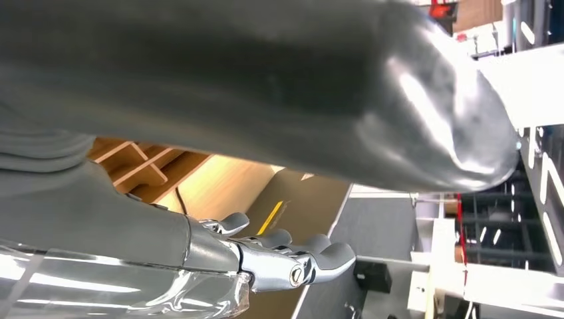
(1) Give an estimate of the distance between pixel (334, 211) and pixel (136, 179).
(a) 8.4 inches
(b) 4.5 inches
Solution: a
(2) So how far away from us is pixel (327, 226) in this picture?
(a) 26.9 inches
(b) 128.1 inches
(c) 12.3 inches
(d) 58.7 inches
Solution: c
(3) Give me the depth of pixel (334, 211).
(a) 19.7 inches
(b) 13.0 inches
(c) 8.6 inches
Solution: b
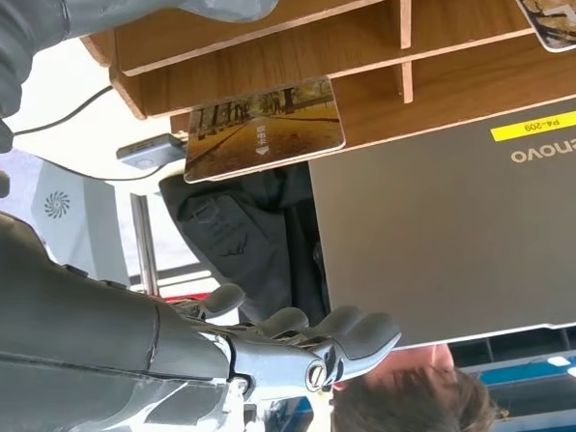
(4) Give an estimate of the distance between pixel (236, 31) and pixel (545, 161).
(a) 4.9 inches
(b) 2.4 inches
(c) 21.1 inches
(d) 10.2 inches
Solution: d
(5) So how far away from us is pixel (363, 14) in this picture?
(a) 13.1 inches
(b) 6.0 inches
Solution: b
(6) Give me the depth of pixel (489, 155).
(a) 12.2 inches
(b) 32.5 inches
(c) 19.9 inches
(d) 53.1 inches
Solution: a
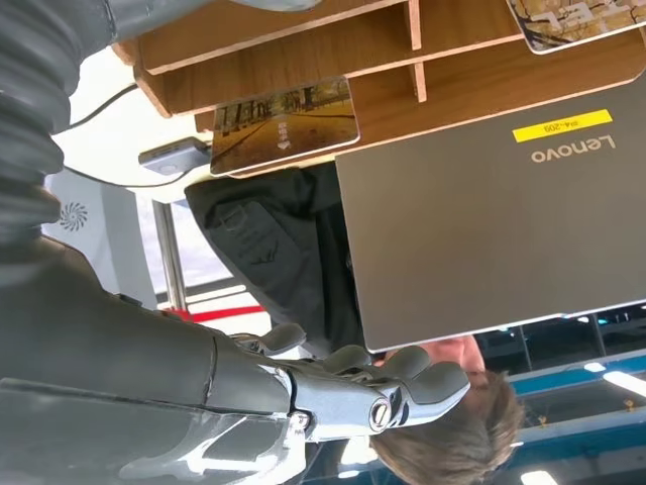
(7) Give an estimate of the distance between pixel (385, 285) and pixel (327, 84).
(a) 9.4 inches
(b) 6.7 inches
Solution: b
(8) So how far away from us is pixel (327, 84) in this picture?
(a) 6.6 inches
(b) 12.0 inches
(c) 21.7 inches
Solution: a
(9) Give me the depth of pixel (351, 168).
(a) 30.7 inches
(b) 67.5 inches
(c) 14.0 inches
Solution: c
